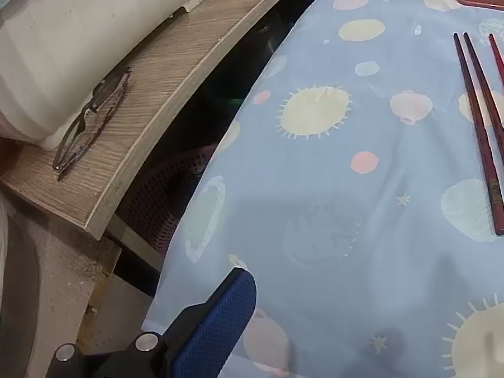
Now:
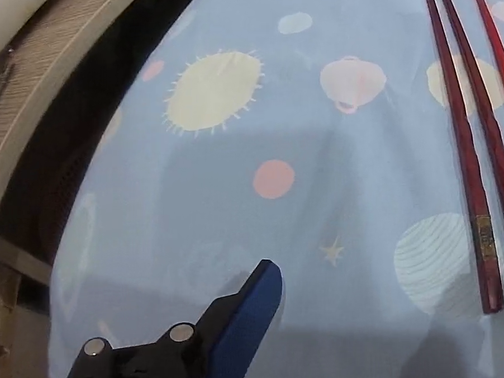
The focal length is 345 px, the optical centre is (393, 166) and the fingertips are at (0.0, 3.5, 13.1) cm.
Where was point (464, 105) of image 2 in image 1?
[483, 120]
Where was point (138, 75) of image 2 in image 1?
[247, 100]
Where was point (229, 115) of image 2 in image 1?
[330, 126]
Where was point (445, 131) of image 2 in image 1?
[471, 135]
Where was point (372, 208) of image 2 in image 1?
[427, 176]
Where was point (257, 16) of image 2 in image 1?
[337, 62]
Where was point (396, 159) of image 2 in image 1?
[441, 150]
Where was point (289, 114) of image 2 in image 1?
[371, 125]
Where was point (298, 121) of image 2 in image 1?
[377, 129]
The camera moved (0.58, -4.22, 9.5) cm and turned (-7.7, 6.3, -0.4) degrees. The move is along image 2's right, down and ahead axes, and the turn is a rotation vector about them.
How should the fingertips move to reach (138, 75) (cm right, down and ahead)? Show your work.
Match in image 1: (247, 100)
Lens distortion: too large to triangulate
Depth by eye ≈ 19.1 cm
Right of the camera ≈ -18.3 cm
Down from the camera ≈ -6.5 cm
From the fingertips = (right, down, depth) - fingertips = (-18.3, -6.5, 19.1) - (0.0, 3.5, 13.1) = (-18.3, -10.0, 6.0) cm
Between the fingers? no
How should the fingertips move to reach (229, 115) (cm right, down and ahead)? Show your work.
Match in image 1: (330, 126)
Lens distortion: too large to triangulate
Depth by eye ≈ 16.7 cm
Right of the camera ≈ -8.7 cm
Down from the camera ≈ -2.7 cm
From the fingertips = (right, down, depth) - fingertips = (-8.7, -2.7, 16.7) - (0.0, 3.5, 13.1) = (-8.7, -6.2, 3.6) cm
Between the fingers? no
